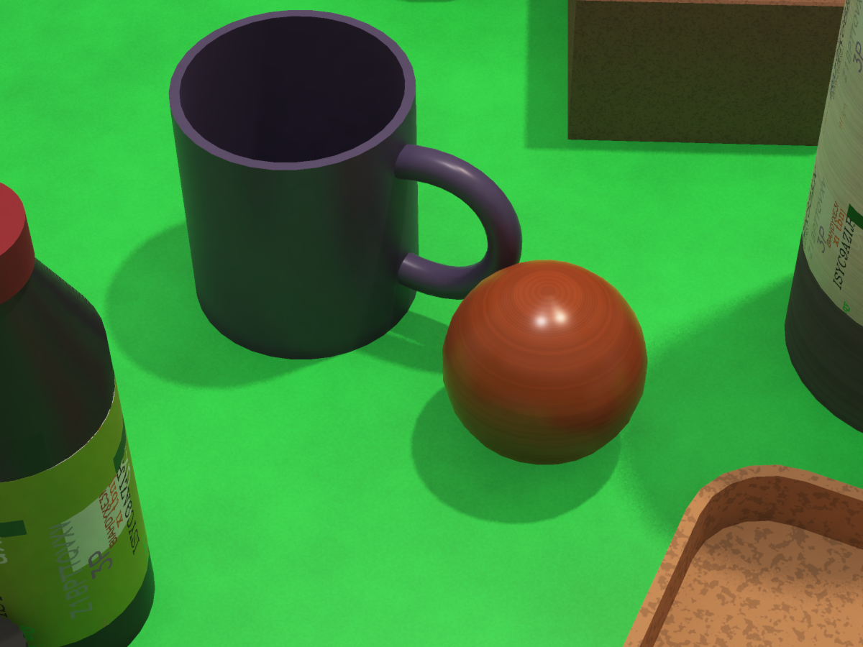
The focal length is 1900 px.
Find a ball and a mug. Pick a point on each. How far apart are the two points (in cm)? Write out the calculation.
Ball: pixel (544, 362), depth ≈ 49.8 cm
Mug: pixel (321, 218), depth ≈ 52.4 cm
Difference across the image ≈ 7.2 cm
Depth difference = 52.4 − 49.8 = 2.6 cm
Distance = √(difference across the image² + depth difference²) = √(7.2² + 2.6²) = 7.7 cm
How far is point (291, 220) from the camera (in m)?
0.524
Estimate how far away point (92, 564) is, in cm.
46.5
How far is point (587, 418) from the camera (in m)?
0.504
